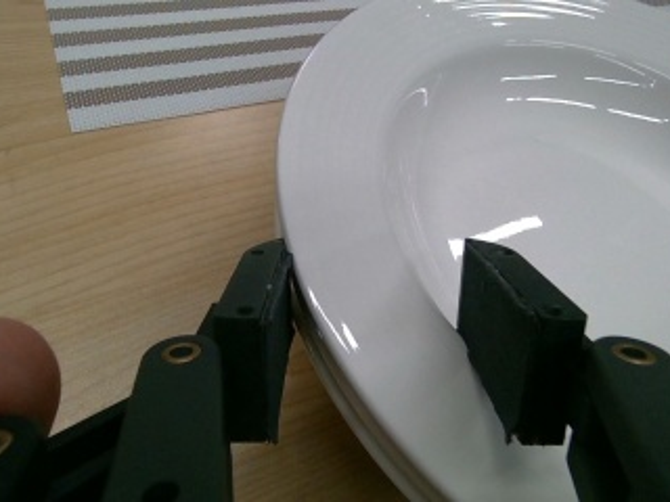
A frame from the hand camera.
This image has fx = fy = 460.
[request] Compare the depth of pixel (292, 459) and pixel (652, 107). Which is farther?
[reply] Pixel (652, 107)
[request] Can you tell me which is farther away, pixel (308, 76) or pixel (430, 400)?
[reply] Pixel (308, 76)
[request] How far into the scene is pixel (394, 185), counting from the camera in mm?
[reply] Roughly 127 millimetres
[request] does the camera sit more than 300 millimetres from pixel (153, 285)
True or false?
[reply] False
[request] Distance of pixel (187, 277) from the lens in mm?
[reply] Roughly 150 millimetres
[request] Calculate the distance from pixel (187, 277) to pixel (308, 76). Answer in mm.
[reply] Roughly 75 millimetres
